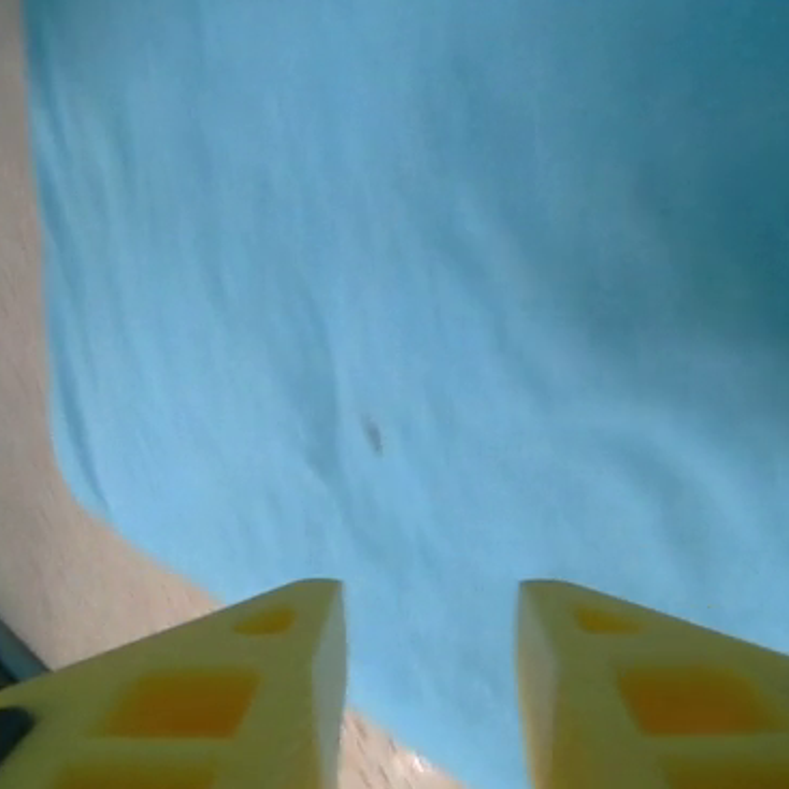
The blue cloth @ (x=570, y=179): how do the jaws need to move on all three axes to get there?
2.2 centimeters right / 3.1 centimeters up / 6.0 centimeters forward.
